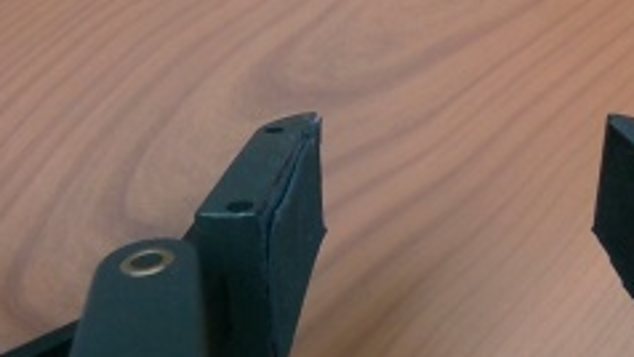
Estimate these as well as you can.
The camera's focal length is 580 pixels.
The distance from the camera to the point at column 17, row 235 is 15.9 cm.
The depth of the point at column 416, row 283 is 15.6 cm.
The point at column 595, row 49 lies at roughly 18.1 cm from the camera.
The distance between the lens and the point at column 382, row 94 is 17.3 cm.
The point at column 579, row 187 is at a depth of 16.5 cm.
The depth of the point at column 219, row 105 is 17.1 cm.
